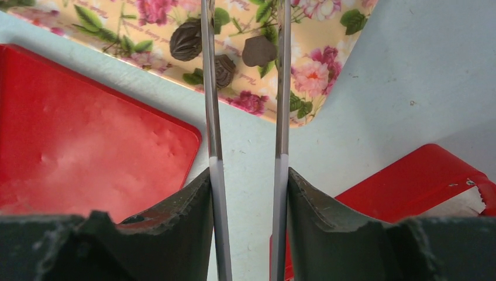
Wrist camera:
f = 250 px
how far do the fingers have to go forward to get to the floral tray at (126, 27)
Measure in m. No need to be exact. Leave out the unit.
0.13
How far sideways must you move the gripper to be aligned with the floral tray at (126, 27), in m? No need to be exact. Leave out the unit. Count left as positive.
0.10
